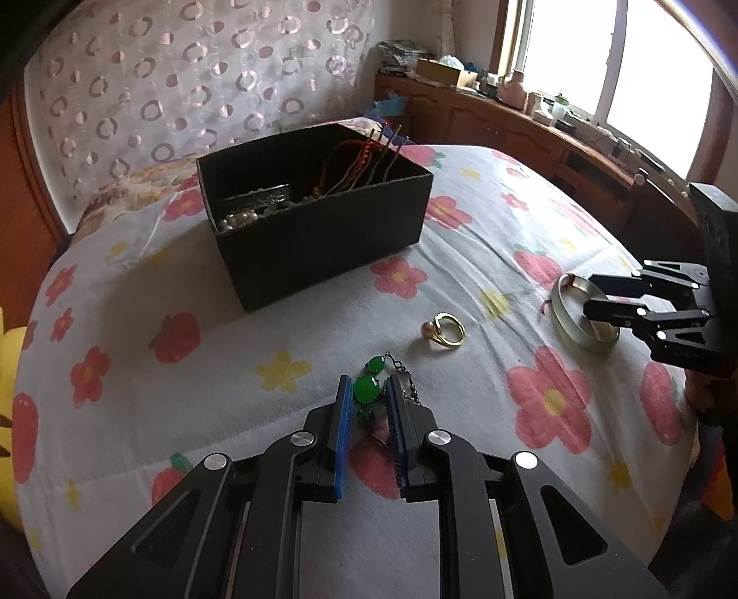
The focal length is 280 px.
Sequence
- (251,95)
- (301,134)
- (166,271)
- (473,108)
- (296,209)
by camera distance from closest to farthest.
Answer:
(296,209) → (166,271) → (301,134) → (473,108) → (251,95)

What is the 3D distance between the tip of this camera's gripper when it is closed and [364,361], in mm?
15

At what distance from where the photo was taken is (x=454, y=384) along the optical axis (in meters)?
0.135

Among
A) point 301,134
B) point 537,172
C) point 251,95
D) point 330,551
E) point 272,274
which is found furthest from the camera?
point 251,95

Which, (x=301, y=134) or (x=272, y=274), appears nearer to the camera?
(x=272, y=274)

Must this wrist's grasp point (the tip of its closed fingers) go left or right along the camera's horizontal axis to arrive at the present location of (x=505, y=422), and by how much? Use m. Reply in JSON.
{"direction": "right", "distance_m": 0.069}

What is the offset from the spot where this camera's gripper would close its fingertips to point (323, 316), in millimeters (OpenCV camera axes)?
(-25, -33, 24)

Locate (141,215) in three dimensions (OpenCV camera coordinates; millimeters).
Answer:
(-237, -102, 213)

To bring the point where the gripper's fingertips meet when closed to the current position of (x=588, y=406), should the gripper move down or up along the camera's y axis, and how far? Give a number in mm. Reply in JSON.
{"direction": "down", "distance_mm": 22}

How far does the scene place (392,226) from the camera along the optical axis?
16.7 cm

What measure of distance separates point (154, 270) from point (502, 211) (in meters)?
0.312

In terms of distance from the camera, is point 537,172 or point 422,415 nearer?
point 422,415

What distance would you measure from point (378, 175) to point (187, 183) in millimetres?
954

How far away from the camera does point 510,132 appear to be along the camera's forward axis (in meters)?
1.052

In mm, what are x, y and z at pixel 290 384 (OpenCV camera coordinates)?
(-37, 34, 130)

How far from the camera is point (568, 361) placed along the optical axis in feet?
0.482

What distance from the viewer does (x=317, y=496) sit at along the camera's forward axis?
62 mm

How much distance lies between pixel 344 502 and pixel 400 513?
0.078 feet

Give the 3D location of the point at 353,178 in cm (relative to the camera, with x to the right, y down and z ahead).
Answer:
(-1.0, -9.4, 18.1)

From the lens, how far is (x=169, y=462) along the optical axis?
9.6 centimetres

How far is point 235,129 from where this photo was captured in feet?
4.718

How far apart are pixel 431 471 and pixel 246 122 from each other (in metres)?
2.068

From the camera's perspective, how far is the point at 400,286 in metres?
0.173

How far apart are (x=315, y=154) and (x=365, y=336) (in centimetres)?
16.8

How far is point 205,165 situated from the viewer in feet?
0.552

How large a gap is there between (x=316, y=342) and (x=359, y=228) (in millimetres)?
66

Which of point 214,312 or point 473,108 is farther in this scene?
point 473,108
